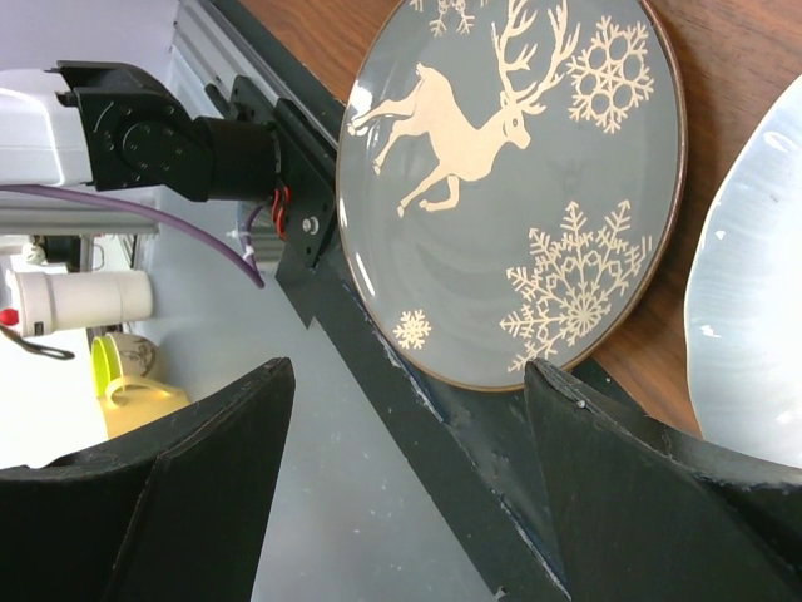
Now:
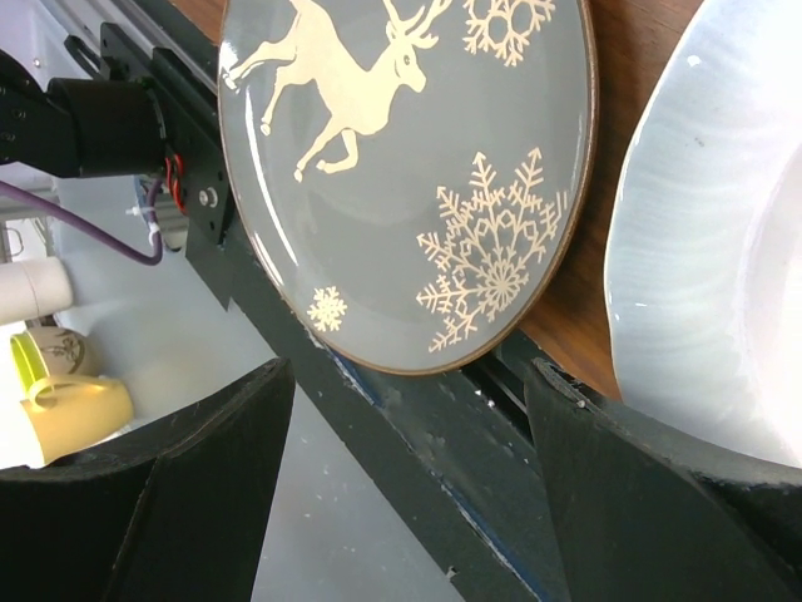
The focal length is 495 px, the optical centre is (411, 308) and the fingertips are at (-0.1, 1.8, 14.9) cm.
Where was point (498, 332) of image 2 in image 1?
[576, 355]
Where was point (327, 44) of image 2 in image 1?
[444, 105]
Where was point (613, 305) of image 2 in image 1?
[692, 329]
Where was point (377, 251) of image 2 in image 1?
[467, 280]
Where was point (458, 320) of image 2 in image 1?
[538, 344]
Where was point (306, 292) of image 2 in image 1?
[394, 313]
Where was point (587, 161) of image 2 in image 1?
[672, 211]
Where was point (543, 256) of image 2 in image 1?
[625, 290]
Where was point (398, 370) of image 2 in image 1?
[477, 386]
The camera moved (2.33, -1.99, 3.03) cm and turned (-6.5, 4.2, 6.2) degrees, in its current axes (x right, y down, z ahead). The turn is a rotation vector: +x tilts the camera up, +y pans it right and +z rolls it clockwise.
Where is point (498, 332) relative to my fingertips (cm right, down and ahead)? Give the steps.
Same point in image 1: (576, 355)
Lens distortion: small
Without the rotation = (576, 355) rotated by (6.5, -4.2, -6.2) degrees = (537, 283)
Disparity in y = 283 - 332 = -49 px
Pixels from centre = 283 - 308 = -25 px
Depth = (focal length · move down - pixels from centre · move ahead) / disparity = (495 · (-1.99) - (-25) · 3.03) / (-49) = (-985.05 - (-75.75)) / (-49) = -909.3 / (-49) = 18.6 cm
Right of the camera = (x - centre x) · depth / focal length = (498 - 411) · 18.6 / 495 = 3.3 cm
Down from the camera = (y - centre y) · depth / focal length = (332 - 308) · 18.6 / 495 = 0.9 cm
From the fingertips = (right, down, depth) - fingertips = (3.3, 0.9, 18.6) - (-0.1, 1.8, 14.9) = (3.4, -0.9, 3.7) cm
Between the fingers? no
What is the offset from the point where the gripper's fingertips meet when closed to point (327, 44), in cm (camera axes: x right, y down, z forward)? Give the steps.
Same point in image 1: (444, 105)
Lens distortion: small
Without the rotation = (444, 105) rotated by (6.5, -4.2, -6.2) degrees = (382, 36)
Disparity in x = 382 - 327 = 55 px
Pixels from centre = 382 - 411 = -29 px
Depth = (focal length · move right - pixels from centre · move ahead) / disparity = (495 · 2.33 - (-29) · 3.03) / 55 = (1153.35 - (-87.87)) / 55 = 1241.22 / 55 = 22.6 cm
Right of the camera = (x - centre x) · depth / focal length = (327 - 411) · 22.6 / 495 = -3.8 cm
Down from the camera = (y - centre y) · depth / focal length = (44 - 308) · 22.6 / 495 = -12.1 cm
From the fingertips = (right, down, depth) - fingertips = (-3.8, -12.1, 22.6) - (-0.1, 1.8, 14.9) = (-3.7, -13.9, 7.7) cm
Between the fingers? no
